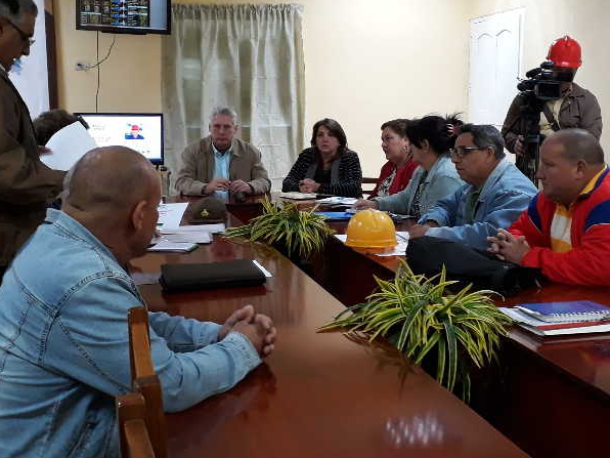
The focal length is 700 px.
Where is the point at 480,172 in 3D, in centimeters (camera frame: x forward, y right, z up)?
(298, 75, 24)

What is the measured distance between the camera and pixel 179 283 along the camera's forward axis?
1.91 metres

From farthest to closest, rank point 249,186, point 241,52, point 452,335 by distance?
1. point 241,52
2. point 249,186
3. point 452,335

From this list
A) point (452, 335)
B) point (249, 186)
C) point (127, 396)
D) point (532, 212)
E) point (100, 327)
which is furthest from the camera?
point (249, 186)

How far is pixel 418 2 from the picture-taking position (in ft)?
19.9

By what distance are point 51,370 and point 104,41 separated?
4.91 m

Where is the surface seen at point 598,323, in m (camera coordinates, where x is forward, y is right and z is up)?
(1.66, 0.70, -0.22)

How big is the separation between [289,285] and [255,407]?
826mm

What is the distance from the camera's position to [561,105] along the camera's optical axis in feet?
13.9

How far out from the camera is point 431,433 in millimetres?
1095

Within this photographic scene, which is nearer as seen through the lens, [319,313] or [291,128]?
[319,313]

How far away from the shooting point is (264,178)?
4.61 m

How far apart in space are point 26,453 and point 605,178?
5.99ft

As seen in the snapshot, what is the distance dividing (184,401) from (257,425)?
13cm

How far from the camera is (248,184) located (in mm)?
4258

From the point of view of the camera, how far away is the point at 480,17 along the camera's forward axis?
598 cm

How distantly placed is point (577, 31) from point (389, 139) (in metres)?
1.68

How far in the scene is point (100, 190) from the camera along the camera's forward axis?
3.85 ft

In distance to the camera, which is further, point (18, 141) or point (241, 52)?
point (241, 52)

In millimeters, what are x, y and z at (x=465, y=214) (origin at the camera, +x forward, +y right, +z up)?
(3165, 728, 65)

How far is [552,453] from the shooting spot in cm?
153

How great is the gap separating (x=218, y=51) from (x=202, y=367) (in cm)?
483

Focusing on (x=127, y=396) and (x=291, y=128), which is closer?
(x=127, y=396)
